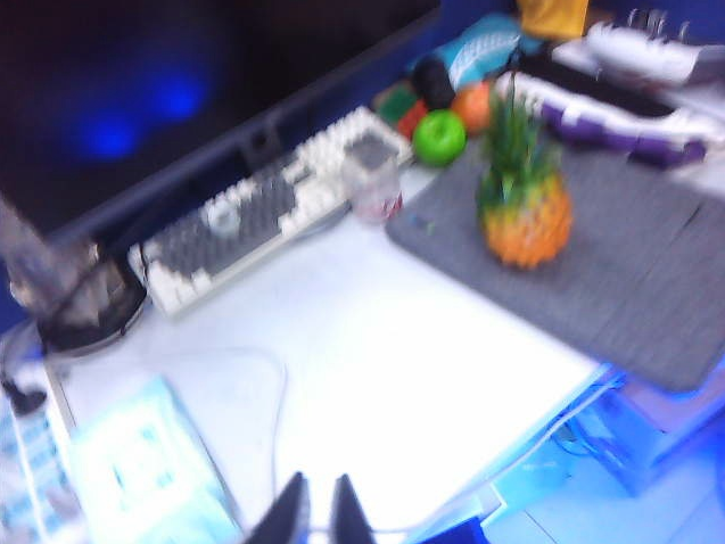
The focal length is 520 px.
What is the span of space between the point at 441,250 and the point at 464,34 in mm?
503

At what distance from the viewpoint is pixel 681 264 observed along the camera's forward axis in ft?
1.91

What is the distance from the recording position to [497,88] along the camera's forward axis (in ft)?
2.62

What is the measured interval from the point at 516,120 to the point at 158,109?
39.8 centimetres

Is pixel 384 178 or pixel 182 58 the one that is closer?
pixel 182 58

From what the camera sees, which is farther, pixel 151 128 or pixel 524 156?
pixel 151 128

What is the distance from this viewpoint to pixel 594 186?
0.69m

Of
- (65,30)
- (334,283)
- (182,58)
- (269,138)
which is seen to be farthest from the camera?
(269,138)

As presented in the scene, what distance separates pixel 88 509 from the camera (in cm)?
51.2

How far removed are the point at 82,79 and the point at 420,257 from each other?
0.44 meters

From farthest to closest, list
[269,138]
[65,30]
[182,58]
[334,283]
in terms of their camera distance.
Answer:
1. [269,138]
2. [334,283]
3. [182,58]
4. [65,30]

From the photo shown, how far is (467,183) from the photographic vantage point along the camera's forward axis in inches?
29.28

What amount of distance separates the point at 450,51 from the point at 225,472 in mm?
770

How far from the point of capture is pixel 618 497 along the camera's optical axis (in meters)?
1.23

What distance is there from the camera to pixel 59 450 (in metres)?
0.59

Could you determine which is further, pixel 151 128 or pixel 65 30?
pixel 151 128

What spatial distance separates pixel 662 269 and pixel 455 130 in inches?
13.68

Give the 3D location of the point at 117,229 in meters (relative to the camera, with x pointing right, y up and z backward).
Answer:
(-0.360, 0.063, -0.771)

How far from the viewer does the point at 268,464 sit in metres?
0.56

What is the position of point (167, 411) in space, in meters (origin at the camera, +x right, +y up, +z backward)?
(-0.216, -0.155, -0.580)

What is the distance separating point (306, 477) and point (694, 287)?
46.5cm

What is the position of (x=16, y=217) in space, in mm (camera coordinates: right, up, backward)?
(-392, 61, -595)

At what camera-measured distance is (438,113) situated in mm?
802
